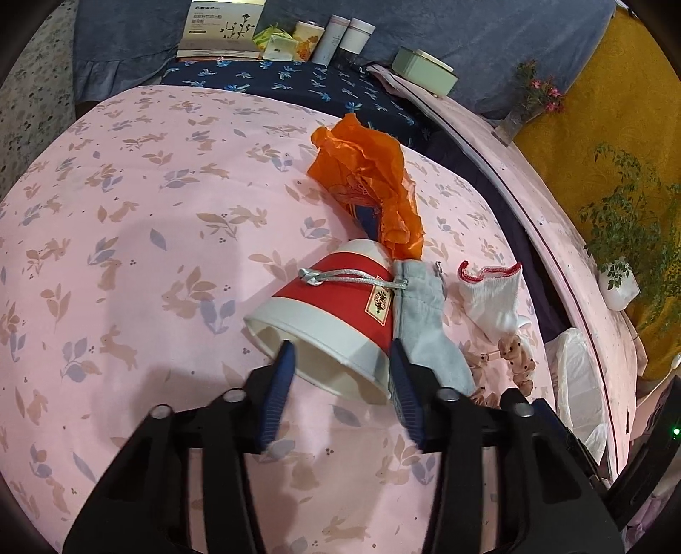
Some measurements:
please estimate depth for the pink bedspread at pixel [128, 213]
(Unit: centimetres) It's about 14.1 centimetres away.
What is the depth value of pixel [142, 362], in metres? That's 0.105 metres.
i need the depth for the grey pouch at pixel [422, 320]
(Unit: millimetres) Depth: 149 millimetres.
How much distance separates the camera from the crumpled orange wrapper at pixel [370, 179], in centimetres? 17.8 centimetres.
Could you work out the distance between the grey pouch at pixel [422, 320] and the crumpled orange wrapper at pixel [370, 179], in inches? That's roughly 4.1 inches.
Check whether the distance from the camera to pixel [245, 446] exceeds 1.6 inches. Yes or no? yes
